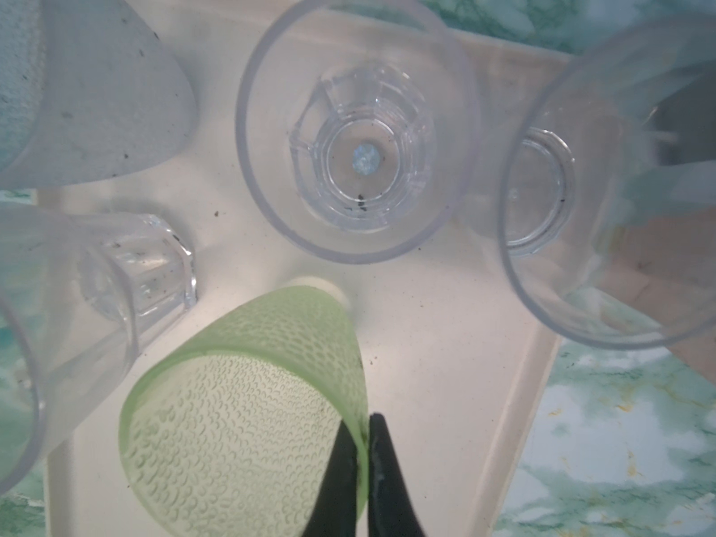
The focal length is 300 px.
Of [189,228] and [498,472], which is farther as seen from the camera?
[498,472]

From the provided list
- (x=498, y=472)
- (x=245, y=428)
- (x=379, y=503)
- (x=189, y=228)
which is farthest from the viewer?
(x=498, y=472)

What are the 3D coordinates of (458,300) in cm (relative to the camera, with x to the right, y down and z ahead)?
(5.4, 1.5, 16.2)

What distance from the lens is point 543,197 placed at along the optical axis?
14.7 cm

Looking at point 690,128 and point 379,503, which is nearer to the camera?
point 379,503

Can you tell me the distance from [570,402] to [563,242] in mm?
91

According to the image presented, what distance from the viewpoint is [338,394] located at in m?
0.081

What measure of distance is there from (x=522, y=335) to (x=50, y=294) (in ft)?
0.634

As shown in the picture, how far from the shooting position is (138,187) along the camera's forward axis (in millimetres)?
153

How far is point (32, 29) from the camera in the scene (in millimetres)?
67

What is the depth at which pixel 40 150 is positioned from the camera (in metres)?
0.075

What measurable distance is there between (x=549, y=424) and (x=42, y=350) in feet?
0.751

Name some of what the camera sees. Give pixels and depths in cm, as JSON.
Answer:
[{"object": "pale green dimpled tumbler", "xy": [247, 419], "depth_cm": 12.8}]

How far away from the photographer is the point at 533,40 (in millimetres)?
135

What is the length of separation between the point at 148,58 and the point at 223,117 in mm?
44

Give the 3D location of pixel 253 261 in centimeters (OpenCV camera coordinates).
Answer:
(-5.6, -0.4, 16.1)

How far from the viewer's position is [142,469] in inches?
3.61

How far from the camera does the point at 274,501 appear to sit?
0.355ft
